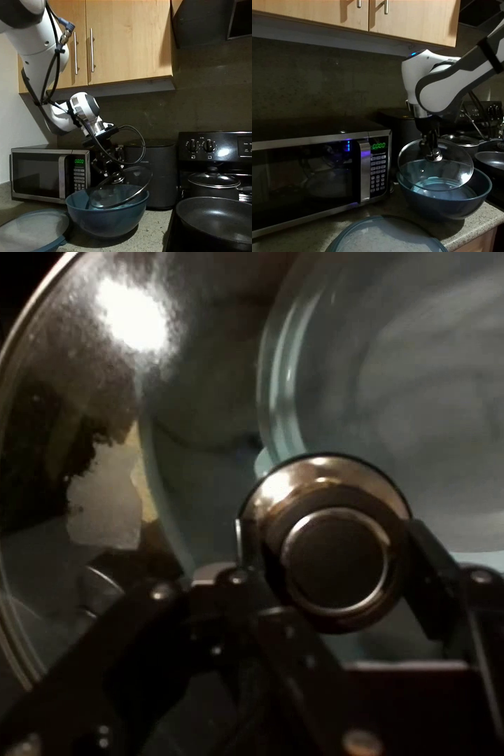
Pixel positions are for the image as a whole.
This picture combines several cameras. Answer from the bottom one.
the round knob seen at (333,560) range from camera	15.6 cm
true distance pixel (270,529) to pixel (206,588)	3.8 cm
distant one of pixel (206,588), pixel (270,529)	pixel (270,529)
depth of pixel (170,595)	11.5 cm
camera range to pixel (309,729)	7.3 cm
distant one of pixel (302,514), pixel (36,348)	pixel (36,348)
